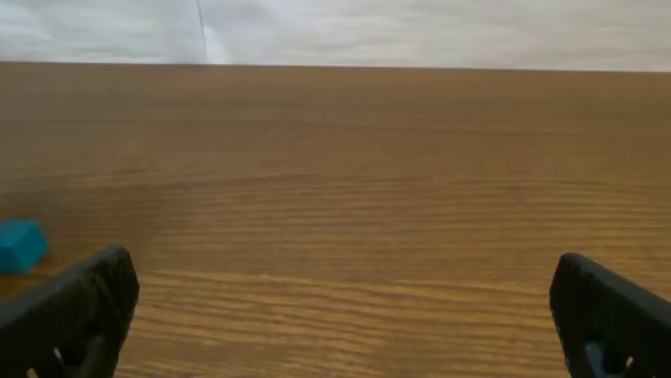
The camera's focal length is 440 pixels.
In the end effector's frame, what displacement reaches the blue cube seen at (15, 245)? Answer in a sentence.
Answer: The gripper should go 23.7 centimetres to the left, 13.9 centimetres down and 16.2 centimetres forward.
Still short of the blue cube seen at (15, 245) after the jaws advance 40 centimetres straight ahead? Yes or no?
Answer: No.
